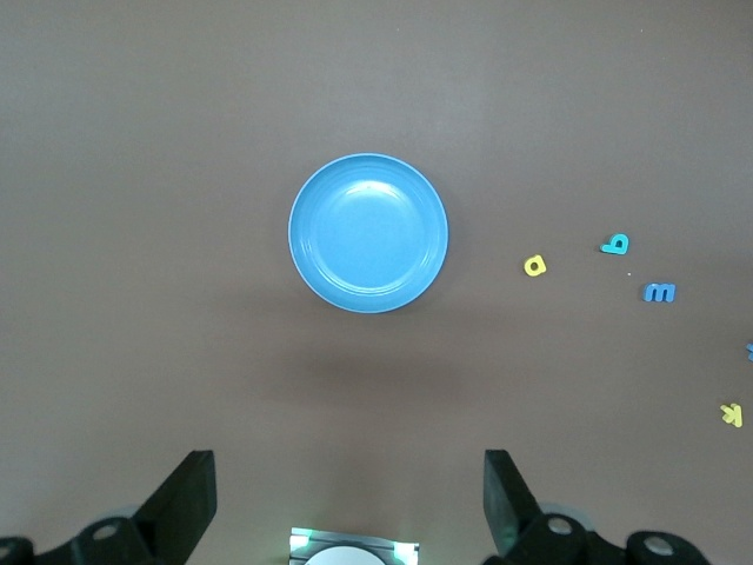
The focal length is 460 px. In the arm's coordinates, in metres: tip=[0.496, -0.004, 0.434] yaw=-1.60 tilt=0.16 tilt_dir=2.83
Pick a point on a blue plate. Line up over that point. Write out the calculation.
Blue plate: at (367, 230)
Going straight down, the gripper lands at: (387, 255)
Offset right in the image ≈ -0.024 m
Offset up in the image ≈ 0.033 m
Image right, in the arm's axes = (cos(yaw), sin(yaw)) = (cos(-1.60), sin(-1.60)) = (-0.029, -1.000)
Image up, in the arm's axes = (-sin(yaw), cos(yaw)) = (1.000, -0.029)
Move = offset right · image right + offset up · image up = -0.024 · (-0.029, -1.000) + 0.033 · (1.000, -0.029) = (0.034, 0.023) m
New position = tip + move = (0.496, -0.004) + (0.034, 0.023) = (0.530, 0.019) m
Length of the move = √(0.034² + 0.023²) = 0.041 m
Lined up before the move (within 0.02 m)? 0.041 ≥ 0.02, so no
